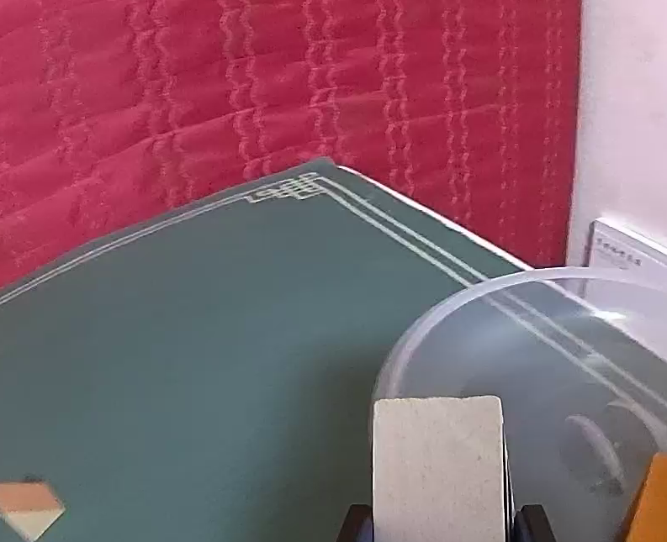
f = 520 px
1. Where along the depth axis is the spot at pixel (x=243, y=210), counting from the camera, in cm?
Approximately 52.2 cm.
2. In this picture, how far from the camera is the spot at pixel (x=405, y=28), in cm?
I'd estimate 63.8 cm.
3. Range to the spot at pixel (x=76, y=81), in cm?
49.4 cm.
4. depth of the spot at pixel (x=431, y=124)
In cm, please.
The camera is 70.9 cm from the spot at pixel (x=431, y=124).
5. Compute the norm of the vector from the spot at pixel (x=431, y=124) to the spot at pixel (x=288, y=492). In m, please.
Approximately 0.598 m.
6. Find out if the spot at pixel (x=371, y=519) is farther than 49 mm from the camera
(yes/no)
Yes
